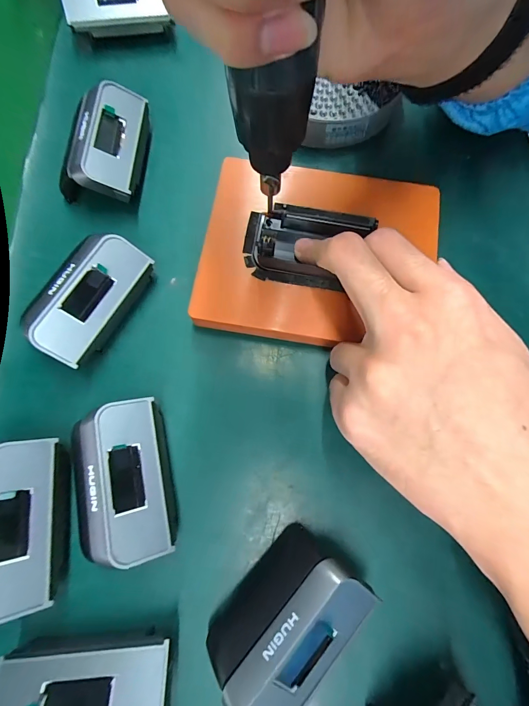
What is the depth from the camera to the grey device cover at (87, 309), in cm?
18.6
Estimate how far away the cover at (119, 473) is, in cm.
16.3
